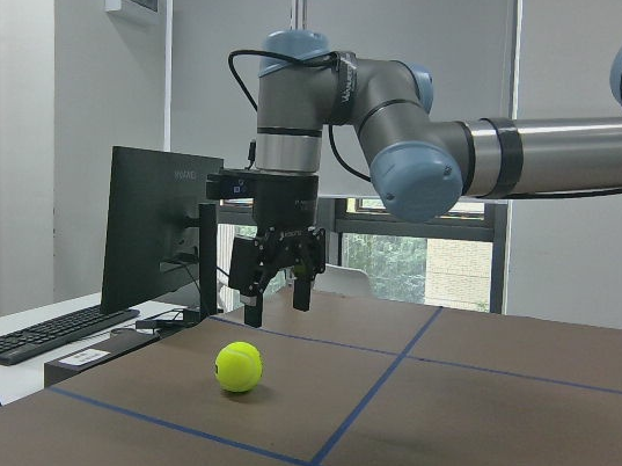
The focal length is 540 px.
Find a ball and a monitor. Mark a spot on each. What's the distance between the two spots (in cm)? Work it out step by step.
Ball: at (238, 366), depth ≈ 72.2 cm
Monitor: at (161, 230), depth ≈ 113.6 cm
Gap in the image plane ≈ 25.5 cm
Depth gap = 113.6 - 72.2 = 41.4 cm
Distance = √(gap in the image plane² + depth gap²) = √(25.5² + 41.4²) = 48.6 cm
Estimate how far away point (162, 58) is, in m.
2.813
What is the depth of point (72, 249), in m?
2.295
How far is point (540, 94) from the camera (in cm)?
215.5
